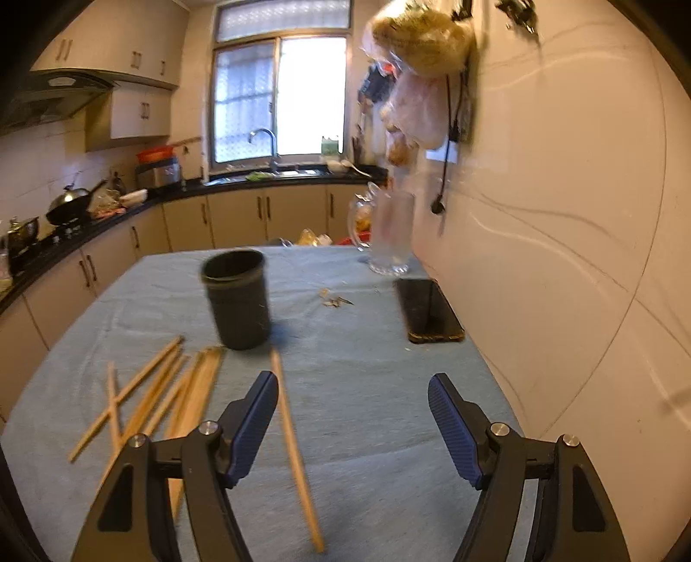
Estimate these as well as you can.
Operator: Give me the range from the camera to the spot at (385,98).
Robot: 1.159 metres
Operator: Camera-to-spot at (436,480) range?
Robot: 0.177 metres
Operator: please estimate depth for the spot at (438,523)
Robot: 0.143 metres
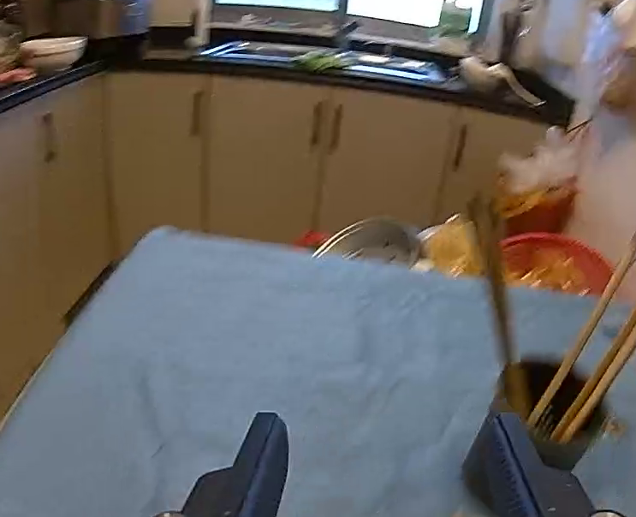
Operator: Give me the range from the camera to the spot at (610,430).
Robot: 0.412 metres
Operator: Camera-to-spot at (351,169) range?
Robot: 1.555 metres
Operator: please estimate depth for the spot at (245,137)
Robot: 1.551 metres
